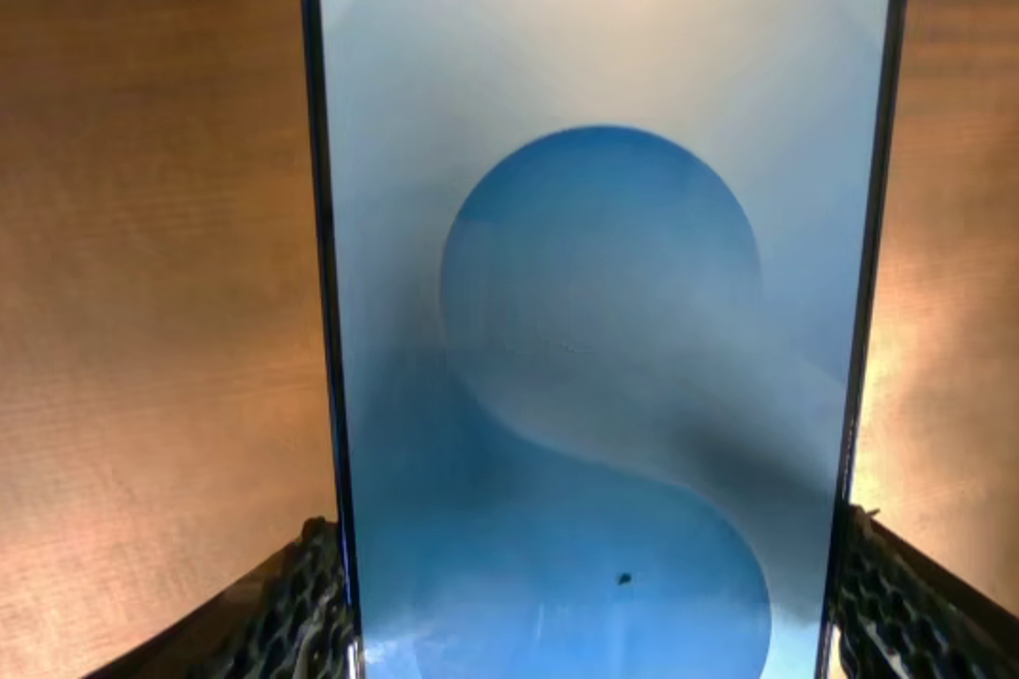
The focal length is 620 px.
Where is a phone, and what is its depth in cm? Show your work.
Position in the image: (601, 155)
Edges: (326, 336), (865, 336)
Size in the image = 865 - 326 = 539 px
Actual size ≈ 7.6 cm
Distance from the camera = focal length * actual size / size in the image = 620 * 7.6 / 539 = 8.7 cm
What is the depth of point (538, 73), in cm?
7.8
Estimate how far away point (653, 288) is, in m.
0.085
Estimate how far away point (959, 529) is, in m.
0.276
